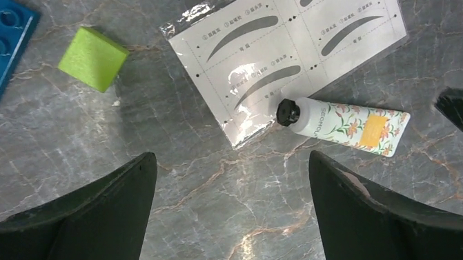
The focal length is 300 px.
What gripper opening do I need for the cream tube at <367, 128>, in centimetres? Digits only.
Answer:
2.7
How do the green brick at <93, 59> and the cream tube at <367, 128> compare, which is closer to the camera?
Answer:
green brick
